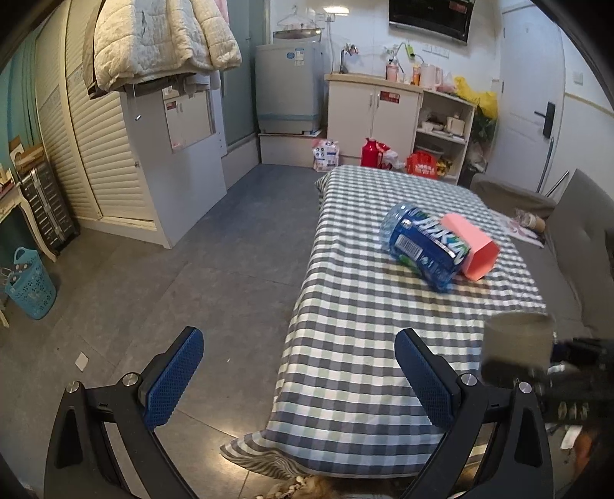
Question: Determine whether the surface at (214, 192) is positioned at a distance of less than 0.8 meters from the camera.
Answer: no

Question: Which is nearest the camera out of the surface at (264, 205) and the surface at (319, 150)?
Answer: It's the surface at (264, 205).

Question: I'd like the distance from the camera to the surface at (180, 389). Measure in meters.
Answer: It's roughly 0.08 meters from the lens.

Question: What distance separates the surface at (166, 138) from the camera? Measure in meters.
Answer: Maybe 0.87 meters.

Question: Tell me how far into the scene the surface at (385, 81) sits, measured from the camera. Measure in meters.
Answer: About 1.27 meters.

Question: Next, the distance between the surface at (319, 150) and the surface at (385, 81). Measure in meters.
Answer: About 0.79 meters.

